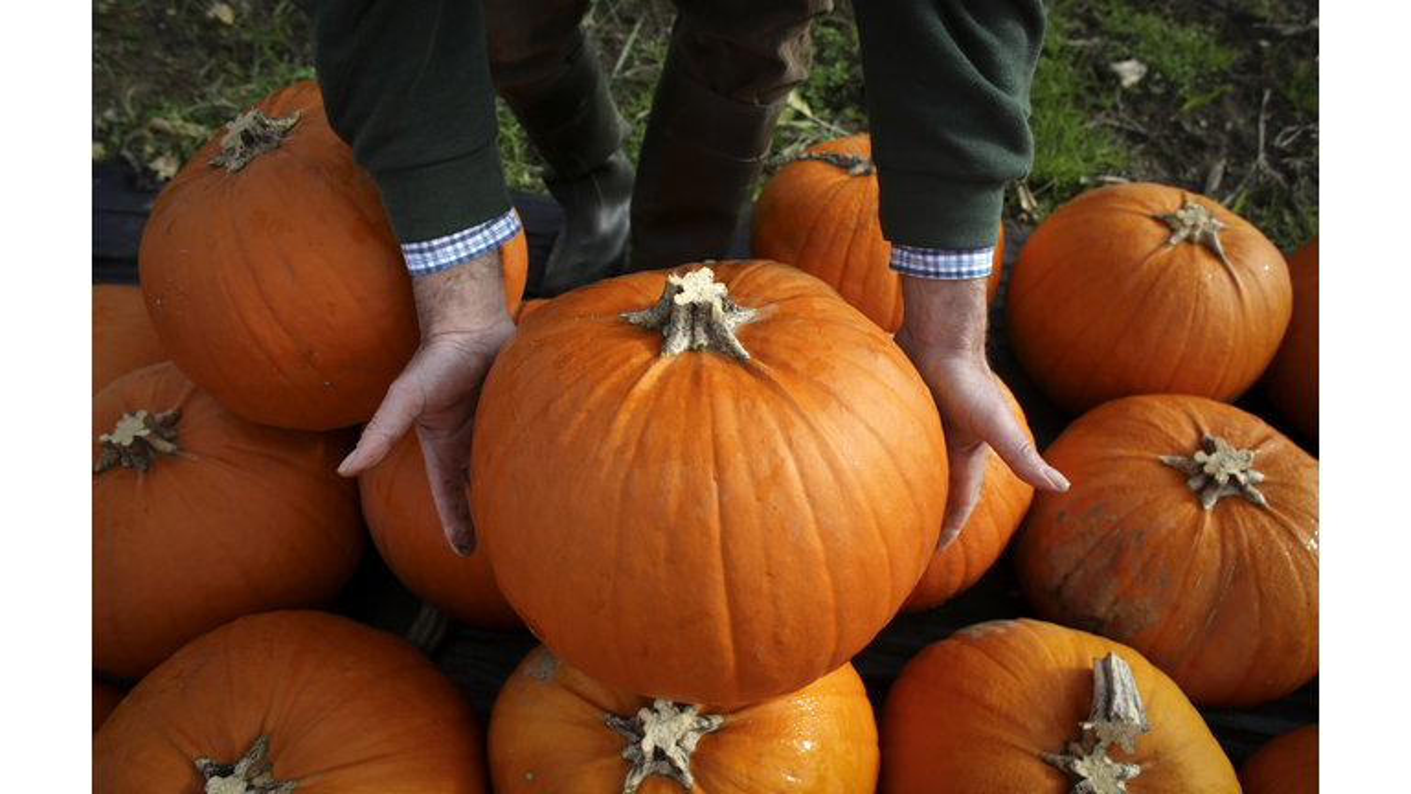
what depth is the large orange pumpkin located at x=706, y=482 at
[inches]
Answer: 23.7
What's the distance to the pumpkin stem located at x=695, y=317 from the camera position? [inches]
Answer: 25.5
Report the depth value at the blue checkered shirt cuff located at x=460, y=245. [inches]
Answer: 30.9
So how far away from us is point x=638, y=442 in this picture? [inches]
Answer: 24.1
